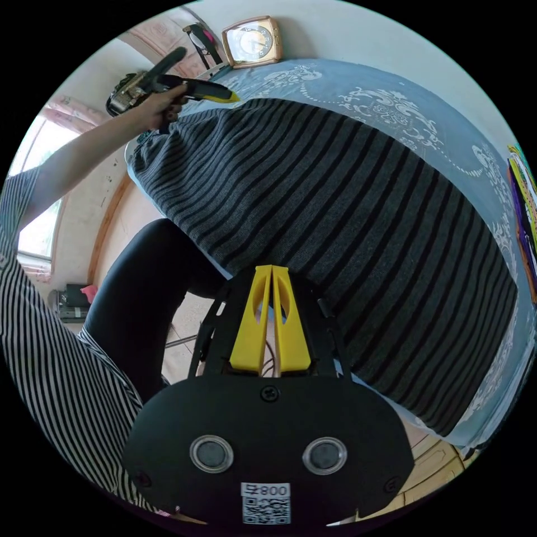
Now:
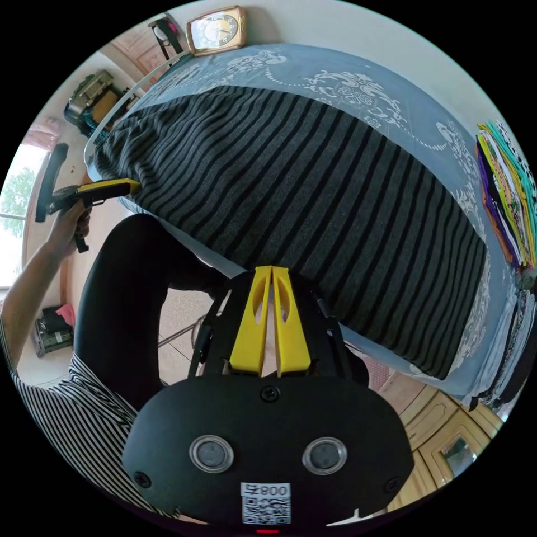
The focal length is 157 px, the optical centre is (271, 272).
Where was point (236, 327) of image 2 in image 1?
on the gripper
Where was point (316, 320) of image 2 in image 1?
on the gripper
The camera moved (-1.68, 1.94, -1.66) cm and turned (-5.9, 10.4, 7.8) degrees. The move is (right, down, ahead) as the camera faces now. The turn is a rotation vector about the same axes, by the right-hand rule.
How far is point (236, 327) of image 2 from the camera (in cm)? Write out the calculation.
Same point in image 1: it moves with the camera, so can't triangulate
Depth ≈ 7.4 cm
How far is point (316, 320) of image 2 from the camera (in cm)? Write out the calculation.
Same point in image 1: it moves with the camera, so can't triangulate
Depth ≈ 7.8 cm
